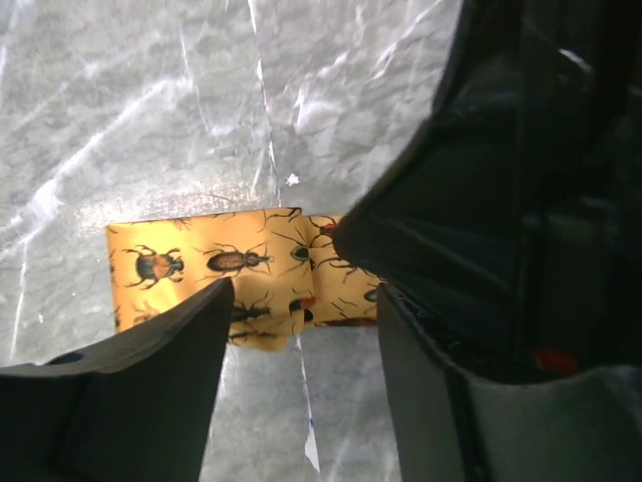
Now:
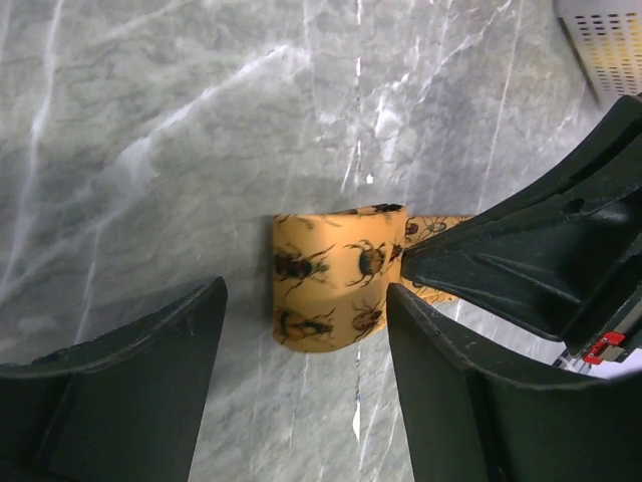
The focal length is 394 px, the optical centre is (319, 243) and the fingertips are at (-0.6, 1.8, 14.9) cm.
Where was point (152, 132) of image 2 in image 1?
[56, 174]
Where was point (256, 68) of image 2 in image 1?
[136, 109]
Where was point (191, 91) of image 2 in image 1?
[81, 141]
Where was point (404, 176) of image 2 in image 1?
[358, 168]
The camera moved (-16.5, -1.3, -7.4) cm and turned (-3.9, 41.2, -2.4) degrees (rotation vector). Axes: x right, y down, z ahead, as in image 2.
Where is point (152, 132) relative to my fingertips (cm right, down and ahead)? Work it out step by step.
Match in image 1: (56, 174)
Lens distortion: small
Corrected for the turn = (56, 174) rotated by (3.9, -41.2, 2.4) degrees = (-1179, -98)
Parallax in x = -1179 - 152 = -1331 px
Pixels from centre = -1179 - 319 = -1498 px
Depth = (focal length * move right - pixels from centre * move ahead) / parallax = (394 * (-16.5) - (-1498) * (-7.4)) / (-1331) = (-6501 - 11085.2) / (-1331) = -17586.2 / (-1331) = 13.2 cm
Right of the camera = (x - centre x) * depth / focal length = (152 - 319) * 13.2 / 394 = -5.6 cm
Down from the camera = (y - centre y) * depth / focal length = (132 - 243) * 13.2 / 394 = -3.7 cm
From the fingertips = (right, down, depth) - fingertips = (-5.6, -3.7, 13.2) - (-0.6, 1.8, 14.9) = (-5.0, -5.5, -1.7) cm
Between the fingers? no
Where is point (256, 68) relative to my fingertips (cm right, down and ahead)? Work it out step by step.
Match in image 1: (136, 109)
Lens distortion: small
Corrected for the turn = (136, 109) rotated by (3.9, -41.2, 2.4) degrees = (-588, -146)
Parallax in x = -588 - 256 = -844 px
Pixels from centre = -588 - 319 = -907 px
Depth = (focal length * move right - pixels from centre * move ahead) / parallax = (394 * (-16.5) - (-907) * (-7.4)) / (-844) = (-6501 - 6711.8) / (-844) = -13212.8 / (-844) = 15.7 cm
Right of the camera = (x - centre x) * depth / focal length = (256 - 319) * 15.7 / 394 = -2.5 cm
Down from the camera = (y - centre y) * depth / focal length = (68 - 243) * 15.7 / 394 = -7.0 cm
From the fingertips = (right, down, depth) - fingertips = (-2.5, -7.0, 15.7) - (-0.6, 1.8, 14.9) = (-1.9, -8.8, 0.8) cm
Between the fingers? no
